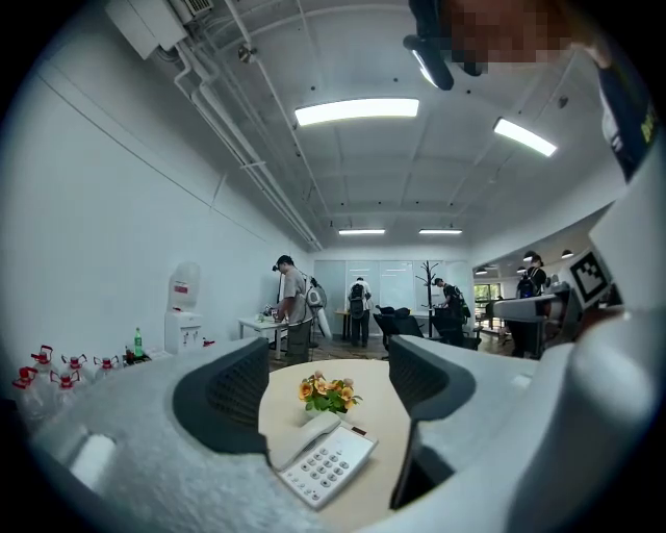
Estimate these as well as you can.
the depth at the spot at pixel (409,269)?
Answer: approximately 483.0 cm
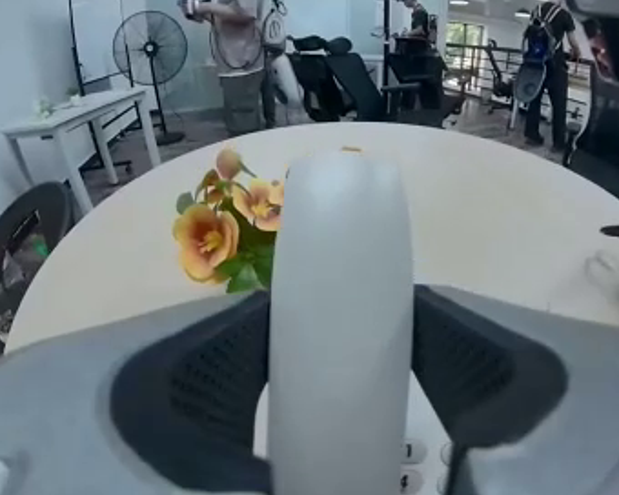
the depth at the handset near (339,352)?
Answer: approximately 9.3 cm
